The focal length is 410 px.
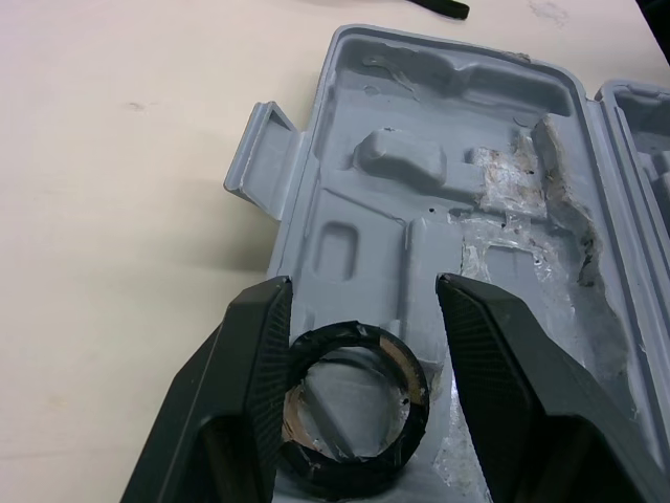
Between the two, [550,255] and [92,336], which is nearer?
[92,336]

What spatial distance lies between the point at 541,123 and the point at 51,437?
21.5cm

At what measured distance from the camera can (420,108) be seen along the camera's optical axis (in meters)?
0.188

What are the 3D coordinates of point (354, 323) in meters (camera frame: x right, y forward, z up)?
(0.006, 0.124, -0.021)

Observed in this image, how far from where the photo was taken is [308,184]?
144mm

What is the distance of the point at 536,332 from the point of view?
67 mm

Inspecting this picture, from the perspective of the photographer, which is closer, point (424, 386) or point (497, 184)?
point (424, 386)

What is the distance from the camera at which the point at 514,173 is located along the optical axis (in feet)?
0.568

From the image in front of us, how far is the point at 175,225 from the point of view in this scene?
15.1cm

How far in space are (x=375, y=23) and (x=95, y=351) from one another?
0.724 feet

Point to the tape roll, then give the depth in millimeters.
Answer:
[415, 398], 112 millimeters

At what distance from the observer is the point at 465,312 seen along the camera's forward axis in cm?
8.1

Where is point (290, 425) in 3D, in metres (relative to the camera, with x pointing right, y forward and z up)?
(-0.011, 0.109, -0.046)

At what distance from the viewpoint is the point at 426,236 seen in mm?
141

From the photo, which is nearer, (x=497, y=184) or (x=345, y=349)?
(x=345, y=349)

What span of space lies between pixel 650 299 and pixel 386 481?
10.8 centimetres

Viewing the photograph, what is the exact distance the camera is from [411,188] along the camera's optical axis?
0.525 feet

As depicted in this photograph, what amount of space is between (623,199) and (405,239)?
3.54 inches
